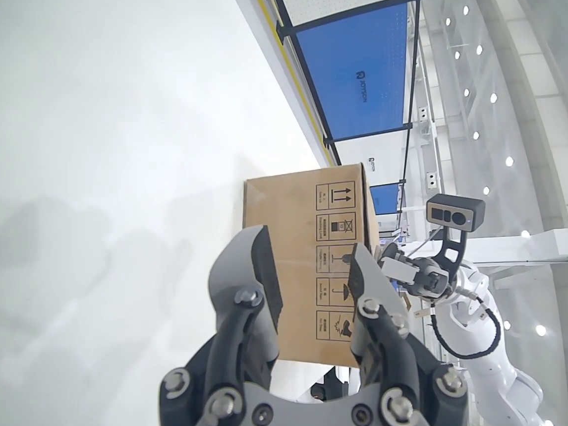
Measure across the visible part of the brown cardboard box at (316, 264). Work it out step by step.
Actual span: about 23.2 cm
Endpoints: (303, 172), (331, 364)
Span in pixels = sqrt((331 - 303)^2 + (364 - 172)^2) = 194 px
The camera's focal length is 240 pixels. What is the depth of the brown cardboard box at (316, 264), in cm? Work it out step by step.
Depth = focal length * actual span / span in pixels = 240 * 23.2 / 194 = 28.7 cm
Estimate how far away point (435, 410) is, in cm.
6.6
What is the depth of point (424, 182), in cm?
680.8
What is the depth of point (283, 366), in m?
0.419
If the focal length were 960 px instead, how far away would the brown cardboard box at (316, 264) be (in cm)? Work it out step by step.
Depth = focal length * actual span / span in pixels = 960 * 23.2 / 194 = 114.8 cm
